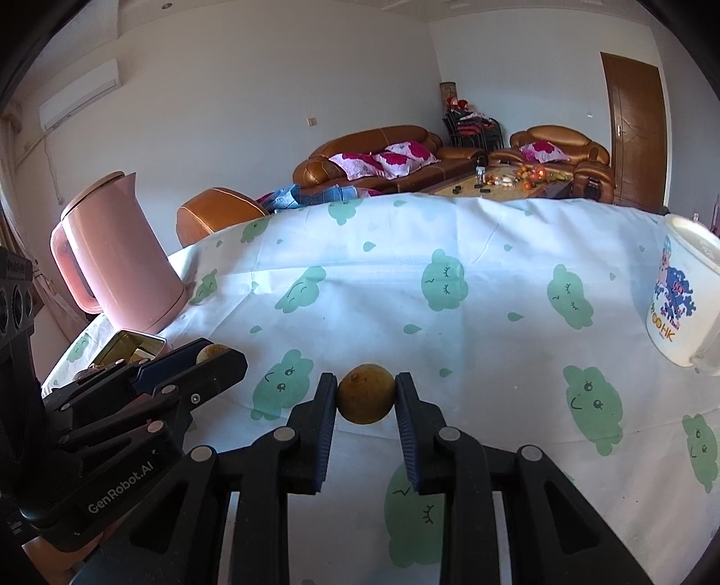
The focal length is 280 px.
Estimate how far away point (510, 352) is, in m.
0.172
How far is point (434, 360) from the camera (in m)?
0.185
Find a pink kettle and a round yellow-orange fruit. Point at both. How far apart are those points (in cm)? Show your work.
Pink kettle: at (128, 279), depth ≈ 26.2 cm
Round yellow-orange fruit: at (366, 393), depth ≈ 10.5 cm
Difference in the image plane ≈ 31.6 cm
Depth difference = 26.2 − 10.5 = 15.7 cm
Total distance = √(difference in the image plane² + depth difference²) = √(31.6² + 15.7²) = 35.3 cm
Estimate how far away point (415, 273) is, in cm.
26.3
